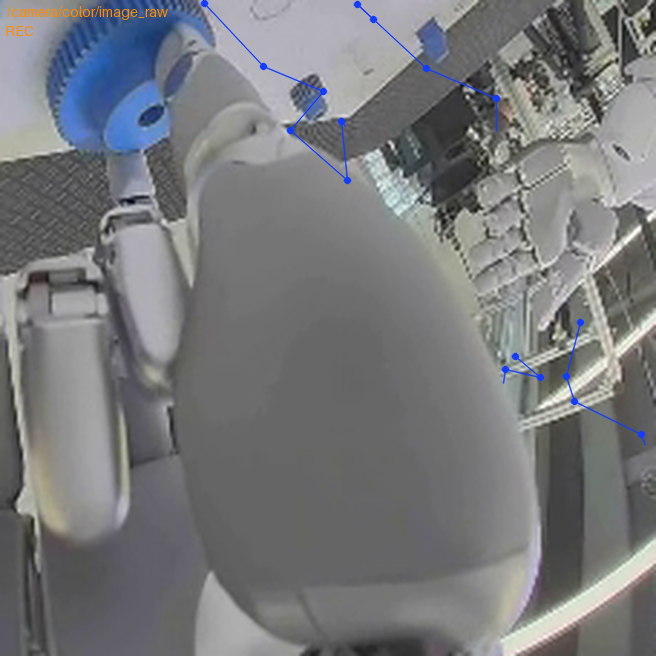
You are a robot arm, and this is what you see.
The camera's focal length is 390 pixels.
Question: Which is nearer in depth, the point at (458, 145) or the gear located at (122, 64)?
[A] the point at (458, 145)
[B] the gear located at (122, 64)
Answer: B

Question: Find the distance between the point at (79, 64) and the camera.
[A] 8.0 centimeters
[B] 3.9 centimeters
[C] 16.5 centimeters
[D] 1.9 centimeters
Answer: A

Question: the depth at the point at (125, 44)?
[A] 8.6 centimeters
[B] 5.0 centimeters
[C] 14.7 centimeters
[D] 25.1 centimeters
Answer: A

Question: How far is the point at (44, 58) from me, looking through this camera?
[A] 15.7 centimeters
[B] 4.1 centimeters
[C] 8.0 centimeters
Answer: C

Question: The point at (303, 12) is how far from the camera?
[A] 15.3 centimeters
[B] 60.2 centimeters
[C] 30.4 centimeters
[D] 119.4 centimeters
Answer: A

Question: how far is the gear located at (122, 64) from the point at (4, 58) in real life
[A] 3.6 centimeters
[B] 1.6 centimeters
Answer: A

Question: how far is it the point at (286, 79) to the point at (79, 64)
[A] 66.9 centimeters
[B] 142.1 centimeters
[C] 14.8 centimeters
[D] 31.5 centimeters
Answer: C

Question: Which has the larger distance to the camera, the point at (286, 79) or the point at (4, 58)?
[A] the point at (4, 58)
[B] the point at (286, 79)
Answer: B

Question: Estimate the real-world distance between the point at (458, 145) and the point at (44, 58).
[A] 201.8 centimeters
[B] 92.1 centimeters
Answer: A

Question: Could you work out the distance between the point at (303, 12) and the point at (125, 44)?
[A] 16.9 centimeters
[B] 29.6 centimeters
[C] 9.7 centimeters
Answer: C

